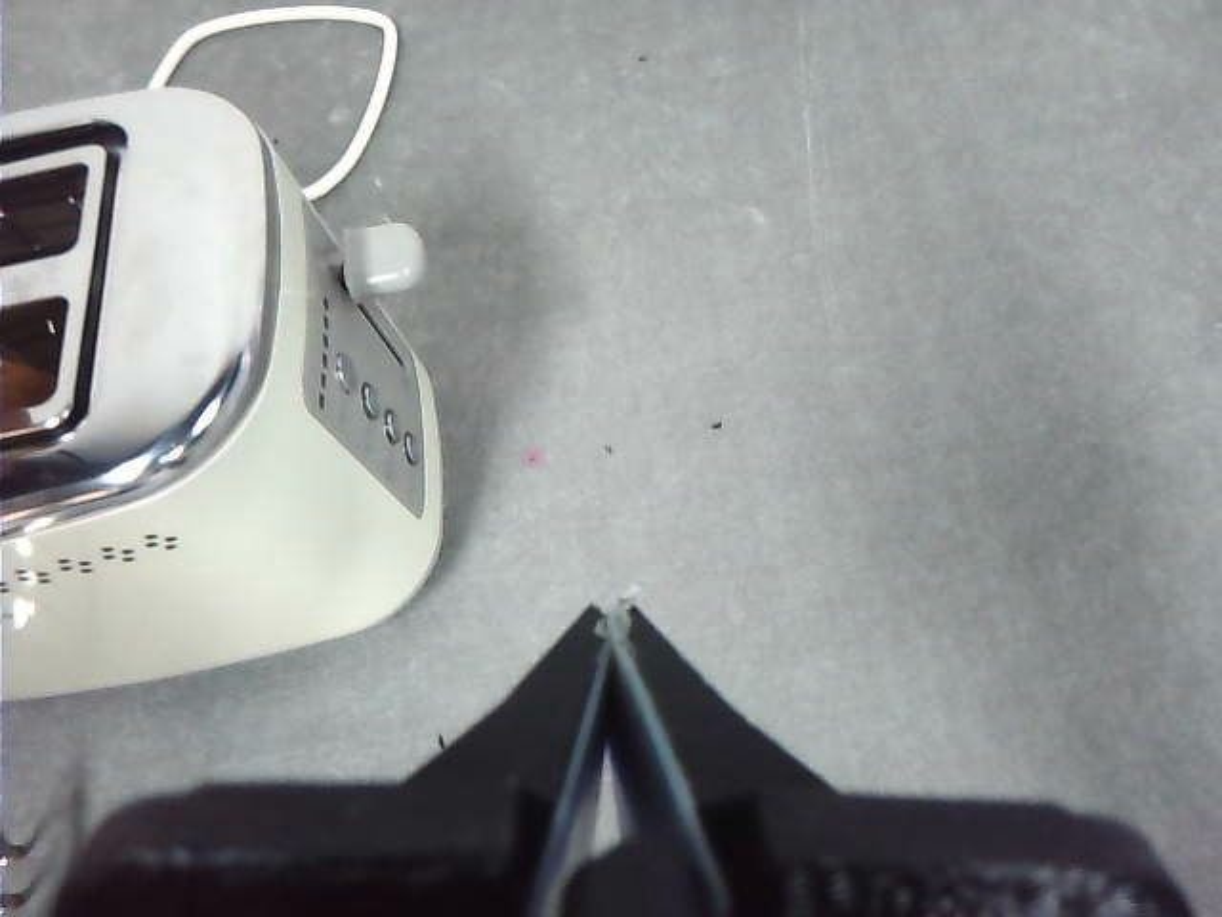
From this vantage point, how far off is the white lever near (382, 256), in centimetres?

Estimated at 30.2 centimetres.

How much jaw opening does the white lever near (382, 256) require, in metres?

Looks like 0.028 metres.

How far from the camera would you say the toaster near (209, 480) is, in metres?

About 0.239 metres from the camera.

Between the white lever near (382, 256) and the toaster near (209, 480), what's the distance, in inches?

Estimated: 4.1 inches.

